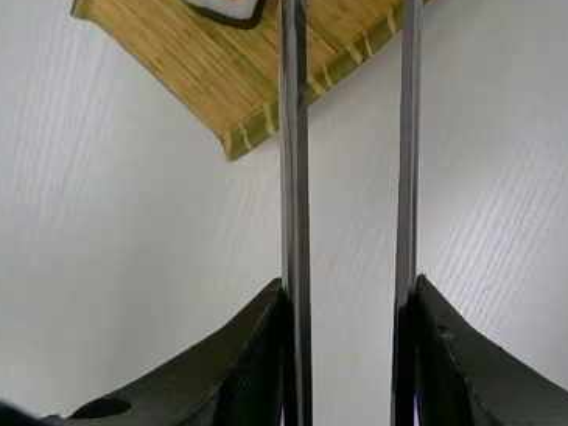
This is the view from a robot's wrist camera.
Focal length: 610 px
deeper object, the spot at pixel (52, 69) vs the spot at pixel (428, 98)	spot at pixel (52, 69)
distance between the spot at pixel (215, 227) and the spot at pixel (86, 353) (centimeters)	13.3
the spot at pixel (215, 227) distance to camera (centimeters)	39.0
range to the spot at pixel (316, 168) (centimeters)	36.5
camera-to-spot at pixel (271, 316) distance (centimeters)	12.1
